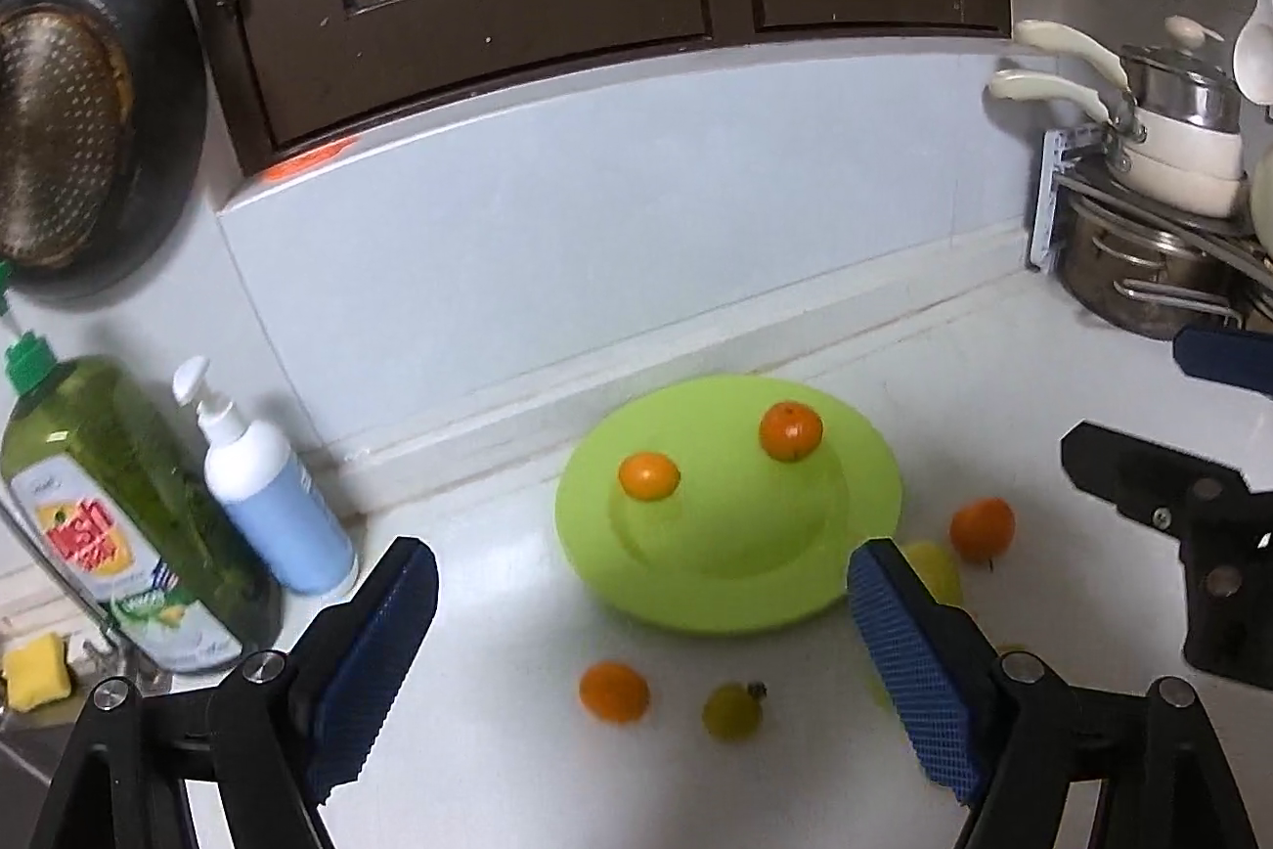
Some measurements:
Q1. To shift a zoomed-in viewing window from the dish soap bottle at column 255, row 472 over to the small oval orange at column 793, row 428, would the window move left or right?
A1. right

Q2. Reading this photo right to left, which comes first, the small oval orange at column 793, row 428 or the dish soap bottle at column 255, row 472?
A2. the small oval orange

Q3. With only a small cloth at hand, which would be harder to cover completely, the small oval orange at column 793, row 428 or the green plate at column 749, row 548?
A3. the green plate

